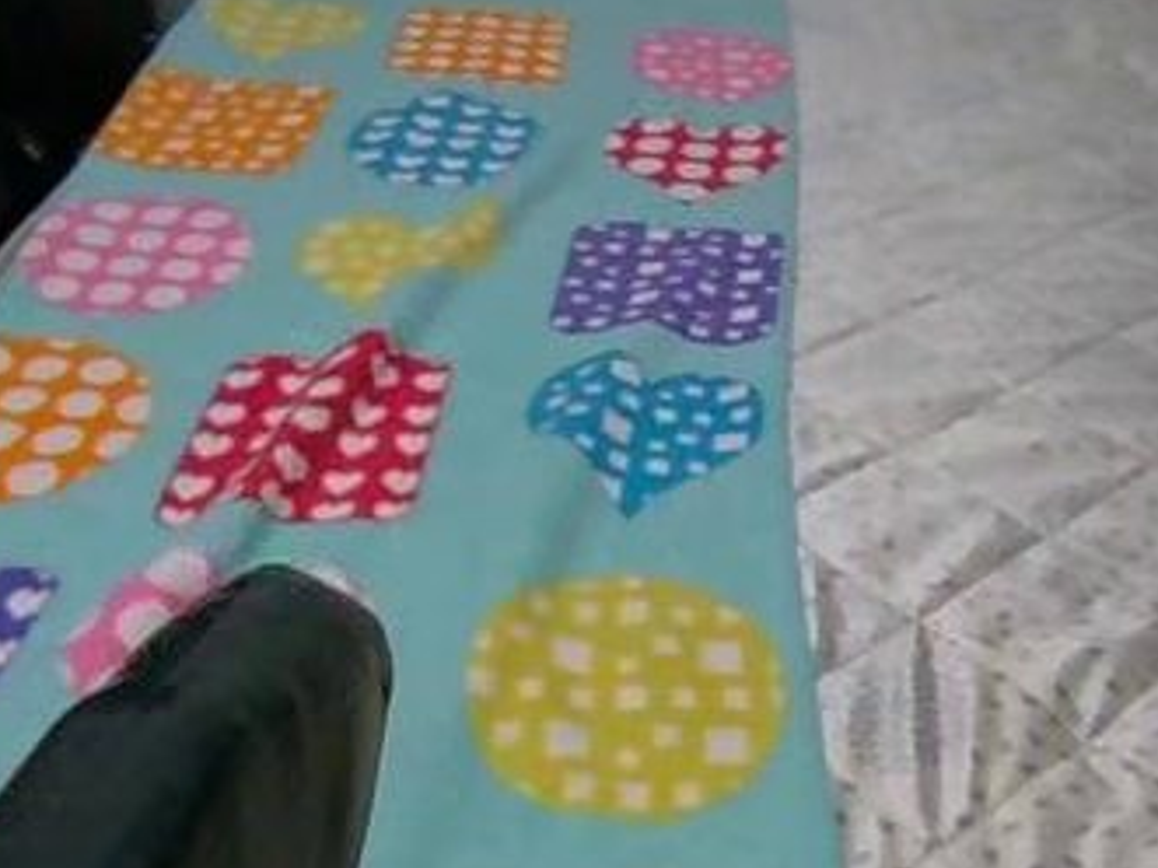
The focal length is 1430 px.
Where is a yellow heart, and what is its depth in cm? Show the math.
Location: (267, 26)
Opposite edges: (209, 16), (347, 40)
Apparent span = √((347 − 209)² + (40 − 16)²) = 140 px
Real span ≈ 10.6 cm
Distance = focal length × real span ÷ apparent span = 1430 × 10.6 ÷ 140 = 108.3 cm
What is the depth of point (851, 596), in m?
0.655
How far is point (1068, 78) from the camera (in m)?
1.167
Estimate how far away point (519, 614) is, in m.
0.621
